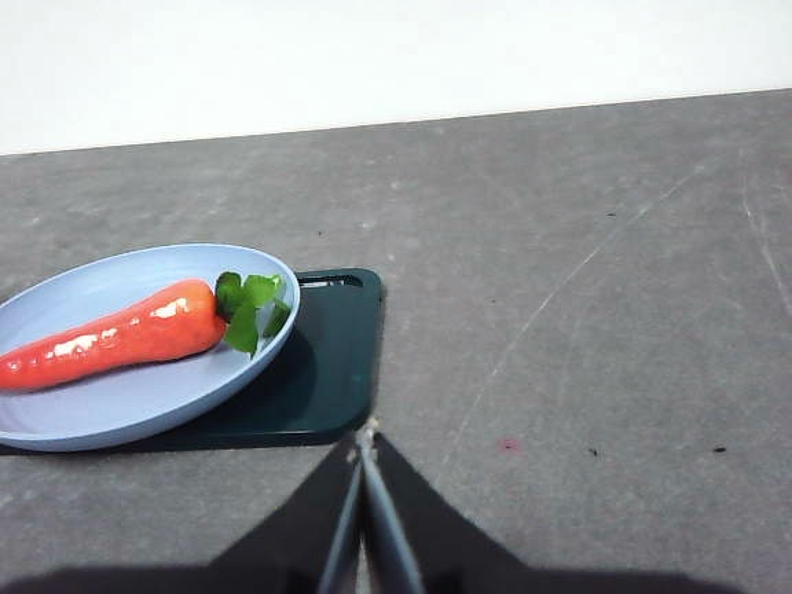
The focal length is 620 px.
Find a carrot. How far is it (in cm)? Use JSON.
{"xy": [173, 323], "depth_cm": 33.5}
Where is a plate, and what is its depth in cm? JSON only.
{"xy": [127, 404], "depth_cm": 32.9}
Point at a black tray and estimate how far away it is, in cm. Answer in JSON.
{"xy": [314, 395], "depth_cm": 32.1}
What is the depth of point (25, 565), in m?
0.260
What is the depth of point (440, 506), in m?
0.096
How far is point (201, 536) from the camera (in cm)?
26.3
